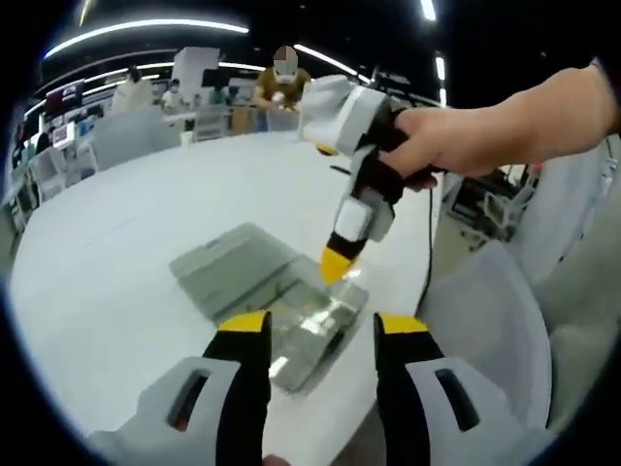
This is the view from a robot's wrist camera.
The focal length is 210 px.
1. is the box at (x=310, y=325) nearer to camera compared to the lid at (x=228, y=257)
yes
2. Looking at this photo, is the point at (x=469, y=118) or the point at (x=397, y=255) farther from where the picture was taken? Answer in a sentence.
That would be the point at (x=397, y=255).
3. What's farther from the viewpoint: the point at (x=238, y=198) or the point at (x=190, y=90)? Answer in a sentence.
It's the point at (x=190, y=90).
